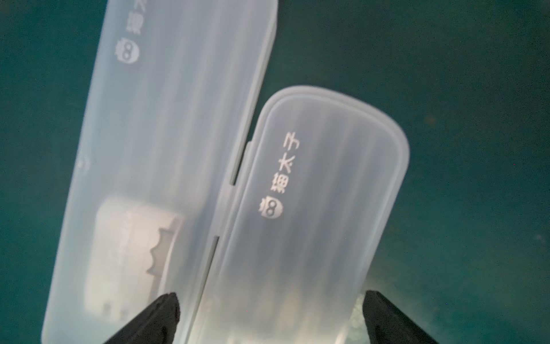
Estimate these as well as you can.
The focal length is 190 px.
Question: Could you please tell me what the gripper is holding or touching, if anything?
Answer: Its fingertips are on either side of the lower end of a translucent case-like piece, but it isn't clear whether they are touching it.

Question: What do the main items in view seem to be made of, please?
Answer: They seem to be made of translucent plastic.

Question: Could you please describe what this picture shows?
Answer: Two pale, translucent, case-like pieces with white printed characters and round logos lie side by side on a dark green surface, with two dark gripper fingertips at the bottom edge.

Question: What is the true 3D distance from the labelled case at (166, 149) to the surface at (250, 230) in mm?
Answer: That's roughly 59mm.

